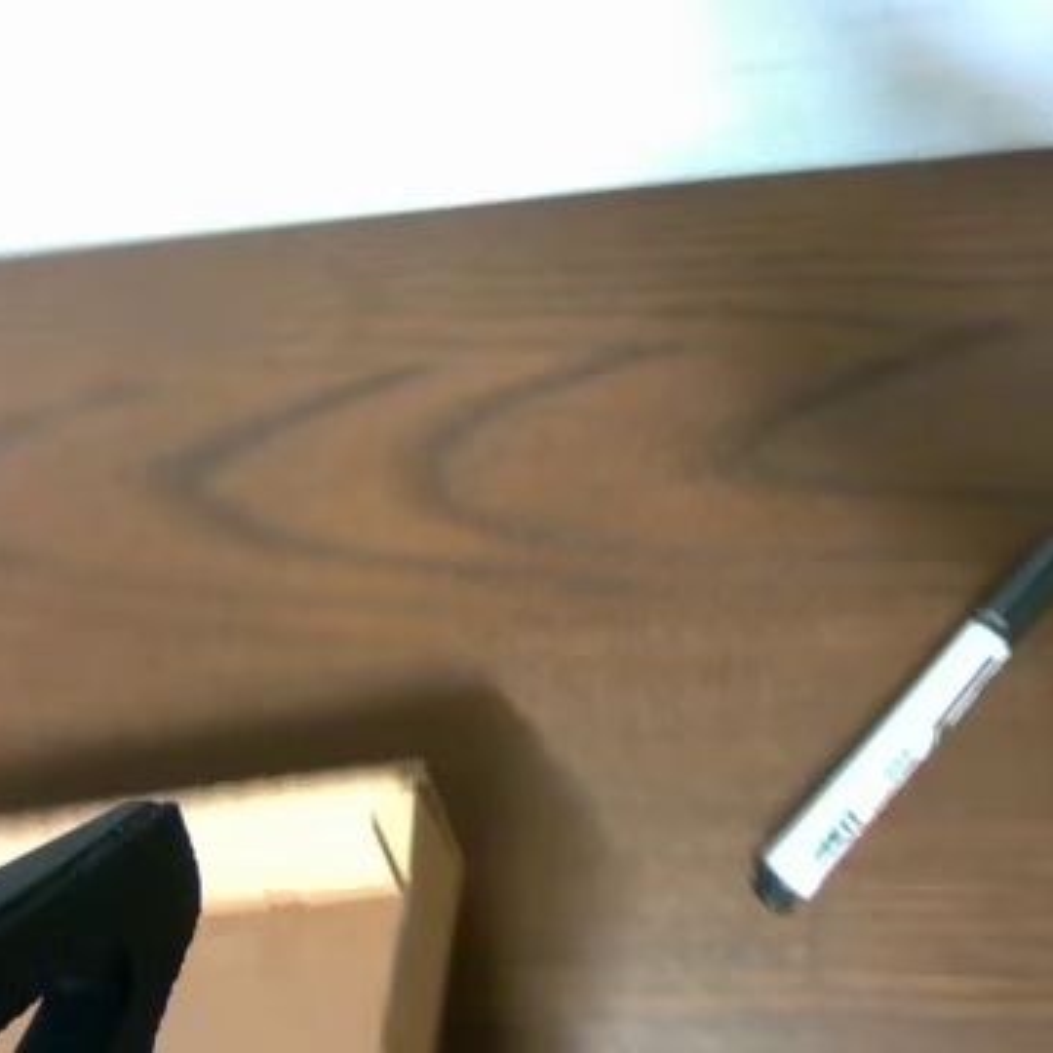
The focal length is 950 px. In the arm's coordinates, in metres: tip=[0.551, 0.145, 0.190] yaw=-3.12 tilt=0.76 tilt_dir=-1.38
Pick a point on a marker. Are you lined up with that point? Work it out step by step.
Marker: at (829, 823)
Where the gripper would land if lowered straight down: (735, 845)
Gap right in the image ≈ 0.027 m
Gap up in the image ≈ 0.005 m
Image right, in the arm's axes = (cos(yaw), sin(yaw)) = (cos(-3.12), sin(-3.12)) = (-1.000, -0.022)
Image up, in the arm's axes = (-sin(yaw), cos(yaw)) = (0.022, -1.000)
Move = gap right · image right + gap up · image up = 0.027 · (-1.000, -0.022) + 0.005 · (0.022, -1.000) = (-0.027, -0.006) m
New position = tip + move = (0.551, 0.145) + (-0.027, -0.006) = (0.524, 0.139) m
Length of the move = √((-0.027)² + (-0.006)²) = 0.028 m
Lined up (within 0.02 m)? 0.028 ≥ 0.02, so no
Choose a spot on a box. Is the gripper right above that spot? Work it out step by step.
Box: at (317, 966)
Where the gripper would land if lowered straight down: (735, 845)
Gap right in the image ≈ -0.114 m
Gap up in the image ≈ -0.033 m
Image right, in the arm's axes = (cos(yaw), sin(yaw)) = (cos(-3.12), sin(-3.12)) = (-1.000, -0.022)
Image up, in the arm's axes = (-sin(yaw), cos(yaw)) = (0.022, -1.000)
Move = gap right · image right + gap up · image up = -0.114 · (-1.000, -0.022) + (-0.033) · (0.022, -1.000) = (0.113, 0.036) m
New position = tip + move = (0.551, 0.145) + (0.113, 0.036) = (0.664, 0.181) m
Length of the move = √(0.113² + 0.036²) = 0.119 m
Lined up (within 0.02 m)? 0.119 ≥ 0.02, so no
